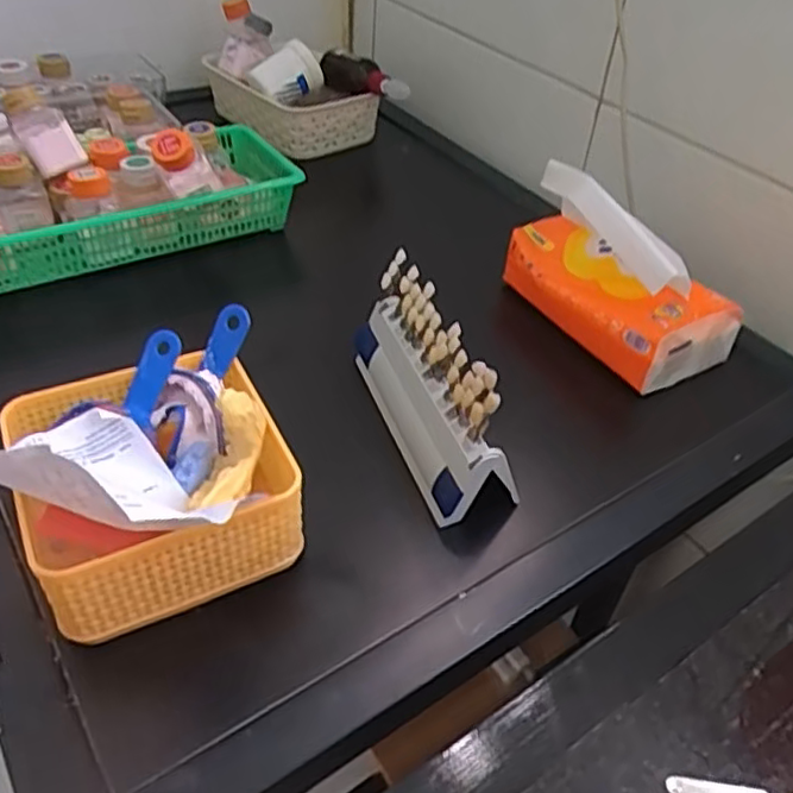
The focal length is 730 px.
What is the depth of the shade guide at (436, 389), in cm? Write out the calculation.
Edge pixels: (393, 256), (517, 504)
Physical size ≈ 18.2 cm
Apparent size = √((517 − 393)² + (504 − 256)²) = 277 px
Depth = focal length × physical size / apparent size = 730 × 18.2 / 277 = 48.0 cm
